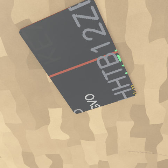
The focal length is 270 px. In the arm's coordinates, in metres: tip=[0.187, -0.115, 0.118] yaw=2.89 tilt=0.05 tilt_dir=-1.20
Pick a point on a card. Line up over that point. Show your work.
Card: at (79, 57)
Going straight down, the gripper lands at: (99, 38)
Gap right in the picture ≈ -0.013 m
Gap up in the picture ≈ -0.016 m
Picture right, in the arm's axes = (cos(yaw), sin(yaw)) = (cos(2.89), sin(2.89)) = (-0.969, 0.249)
Picture up, in the arm's axes = (-sin(yaw), cos(yaw)) = (-0.249, -0.969)
Move = gap right * picture right + gap up * picture up = -0.013 * (-0.969, 0.249) + (-0.016) * (-0.249, -0.969) = (0.017, 0.012) m
Target = tip + move = (0.187, -0.115) + (0.017, 0.012) = (0.204, -0.103) m
Length of the move = sqrt(0.017^2 + 0.012^2) = 0.021 m
Lined up before moving (within 0.02 m)? 0.021 >= 0.02, so no
